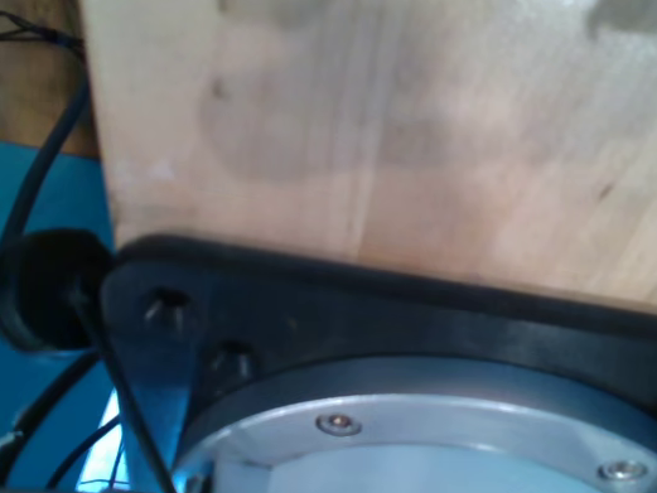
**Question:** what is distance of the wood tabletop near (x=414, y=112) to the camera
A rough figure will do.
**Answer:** Maybe 112 millimetres.

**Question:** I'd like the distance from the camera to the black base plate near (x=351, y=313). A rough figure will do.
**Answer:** Somewhere near 138 millimetres.

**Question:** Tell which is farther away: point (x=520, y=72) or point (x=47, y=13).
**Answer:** Looks like point (x=47, y=13).

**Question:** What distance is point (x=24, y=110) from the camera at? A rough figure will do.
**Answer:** Its depth is about 1266 millimetres.

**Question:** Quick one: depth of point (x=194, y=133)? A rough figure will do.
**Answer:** Maybe 120 millimetres.

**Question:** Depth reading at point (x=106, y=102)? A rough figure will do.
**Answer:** 118 millimetres from the camera.

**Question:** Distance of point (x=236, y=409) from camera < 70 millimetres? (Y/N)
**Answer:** N.

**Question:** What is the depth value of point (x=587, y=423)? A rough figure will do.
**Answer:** Close to 139 millimetres.

